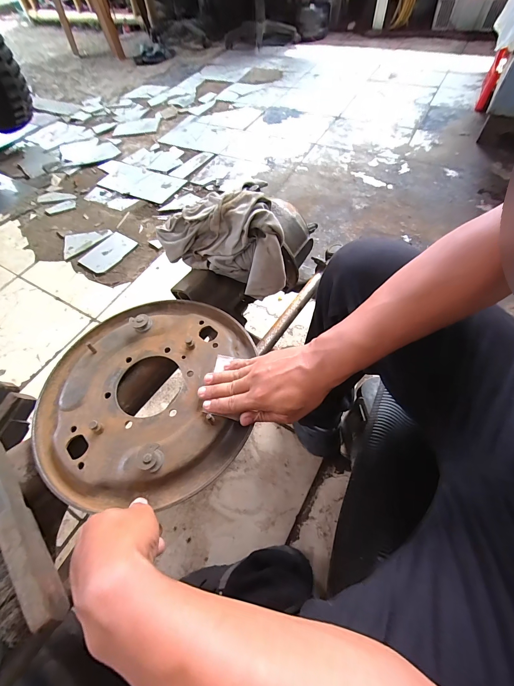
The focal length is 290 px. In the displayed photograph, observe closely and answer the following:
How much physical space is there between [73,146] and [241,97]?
0.96m

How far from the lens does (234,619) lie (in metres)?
0.17

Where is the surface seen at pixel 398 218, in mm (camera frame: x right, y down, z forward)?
(507, -446, 1024)

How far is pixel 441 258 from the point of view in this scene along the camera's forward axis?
0.883 feet

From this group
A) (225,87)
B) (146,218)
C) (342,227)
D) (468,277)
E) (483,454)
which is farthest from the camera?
(225,87)

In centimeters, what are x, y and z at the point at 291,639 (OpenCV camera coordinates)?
(2.0, 16.7, 16.1)

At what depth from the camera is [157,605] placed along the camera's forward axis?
175 mm

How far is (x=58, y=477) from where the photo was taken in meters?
0.34

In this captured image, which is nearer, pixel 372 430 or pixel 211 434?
pixel 211 434

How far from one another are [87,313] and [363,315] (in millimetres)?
908

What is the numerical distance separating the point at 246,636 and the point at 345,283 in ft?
1.10

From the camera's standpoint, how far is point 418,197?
3.599 feet

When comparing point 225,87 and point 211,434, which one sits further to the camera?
point 225,87

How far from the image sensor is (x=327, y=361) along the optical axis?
0.30 meters

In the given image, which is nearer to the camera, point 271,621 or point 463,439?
point 271,621

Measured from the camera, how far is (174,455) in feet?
1.11

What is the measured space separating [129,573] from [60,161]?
181.2cm

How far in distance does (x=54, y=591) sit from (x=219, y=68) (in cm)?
259.2

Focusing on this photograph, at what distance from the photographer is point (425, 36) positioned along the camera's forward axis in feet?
6.01

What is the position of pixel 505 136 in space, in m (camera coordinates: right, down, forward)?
(0.976, -0.811, 1.124)

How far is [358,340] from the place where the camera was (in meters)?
0.29

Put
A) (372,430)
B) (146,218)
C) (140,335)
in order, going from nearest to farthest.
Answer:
(140,335) → (372,430) → (146,218)

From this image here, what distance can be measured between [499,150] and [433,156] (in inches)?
9.61
